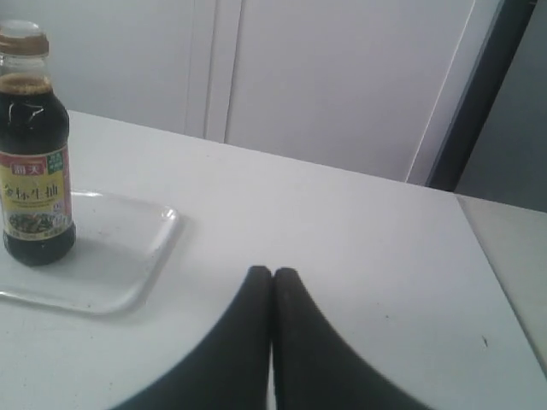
Query: In this photo, does point [367, 161] lie less than 0.6 meters from the point the shot was taken from?
Options: Yes | No
Result: No
Query: Does the camera see point [307, 333] at a greater distance than point [442, 49]?
Options: Yes | No
Result: No
Query: How far apart are point [37, 113] and point [367, 161] in real space, point to point?
Options: 0.223 meters | 0.433 meters | 0.842 meters
Result: 0.842 meters
Query: Estimate how far from the lens point [37, 113] is.
Options: 0.802 meters | 0.373 meters
Result: 0.373 meters
Query: Not the pixel distance, the real one: how far is point [373, 137] from point [28, 350]?
Options: 1.378 meters | 0.870 meters | 2.183 meters | 0.549 meters
Result: 0.870 meters
Query: depth from camera for point [373, 137]
Options: 0.525 meters | 1.050 meters
Result: 1.050 meters
